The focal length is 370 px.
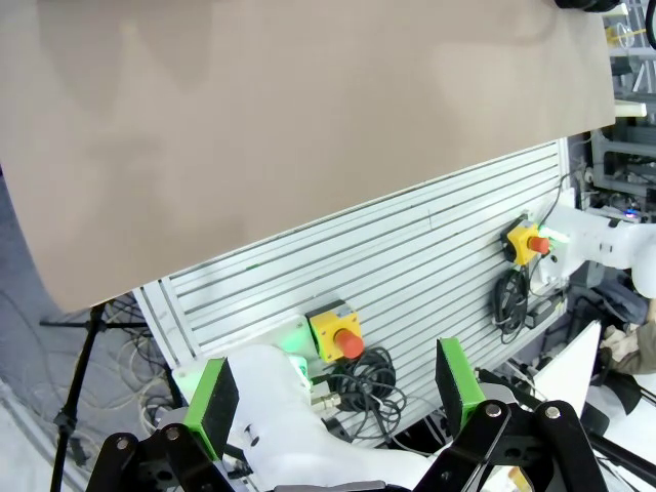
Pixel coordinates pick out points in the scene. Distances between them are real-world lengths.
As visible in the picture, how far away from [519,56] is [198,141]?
1.762ft

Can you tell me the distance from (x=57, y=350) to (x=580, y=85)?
1.81m

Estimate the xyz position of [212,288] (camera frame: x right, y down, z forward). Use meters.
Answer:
(-0.179, 0.055, 0.549)

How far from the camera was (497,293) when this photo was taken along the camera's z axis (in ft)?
2.67

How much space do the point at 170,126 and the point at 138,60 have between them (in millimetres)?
80

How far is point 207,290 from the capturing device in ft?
1.79

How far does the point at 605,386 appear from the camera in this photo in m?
1.98

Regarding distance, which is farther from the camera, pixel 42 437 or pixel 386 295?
pixel 42 437

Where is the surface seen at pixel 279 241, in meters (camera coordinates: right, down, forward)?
(-0.078, -0.017, 0.576)

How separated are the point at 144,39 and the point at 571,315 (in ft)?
10.18

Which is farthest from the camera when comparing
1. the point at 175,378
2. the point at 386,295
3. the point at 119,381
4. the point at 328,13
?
the point at 119,381

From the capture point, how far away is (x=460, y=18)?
452 millimetres

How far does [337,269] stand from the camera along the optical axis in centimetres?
63.4

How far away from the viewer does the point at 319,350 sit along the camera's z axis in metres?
0.62

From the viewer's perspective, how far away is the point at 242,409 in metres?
0.47

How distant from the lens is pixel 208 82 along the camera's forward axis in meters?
0.35

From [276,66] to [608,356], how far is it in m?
2.64

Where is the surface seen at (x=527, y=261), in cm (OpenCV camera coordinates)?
(45.2, 2.2, 76.7)

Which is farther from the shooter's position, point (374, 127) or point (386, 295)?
point (386, 295)

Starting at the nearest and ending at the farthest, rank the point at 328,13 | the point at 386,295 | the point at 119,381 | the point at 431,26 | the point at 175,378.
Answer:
the point at 328,13 < the point at 431,26 < the point at 175,378 < the point at 386,295 < the point at 119,381

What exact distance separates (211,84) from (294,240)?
293 mm

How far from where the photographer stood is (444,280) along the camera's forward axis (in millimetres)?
753
